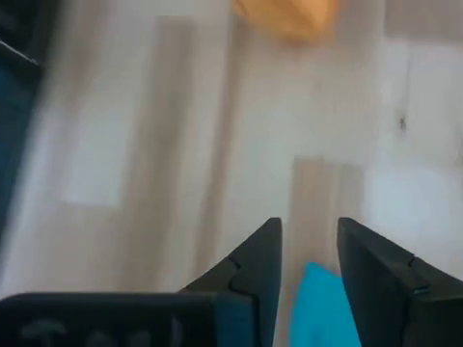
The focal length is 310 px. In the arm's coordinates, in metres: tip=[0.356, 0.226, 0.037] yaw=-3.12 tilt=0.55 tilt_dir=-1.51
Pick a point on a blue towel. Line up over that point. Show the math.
Blue towel: at (322, 328)
Spot straight below the gripper: (301, 229)
Offset right in the image: about 0.009 m
Offset up in the image: about -0.045 m
Image right, in the arm's axes = (cos(yaw), sin(yaw)) = (cos(-3.12), sin(-3.12)) = (-1.000, -0.022)
Image up, in the arm's axes = (-sin(yaw), cos(yaw)) = (0.022, -1.000)
Move = offset right * image right + offset up * image up = 0.009 * (-1.000, -0.022) + (-0.045) * (0.022, -1.000) = (-0.010, 0.045) m
Goal = tip + move = (0.356, 0.226) + (-0.010, 0.045) = (0.346, 0.271) m
Distance to move = sqrt((-0.010)^2 + 0.045^2) = 0.046 m
Lined up already (within 0.02 m)? 0.046 >= 0.02, so no
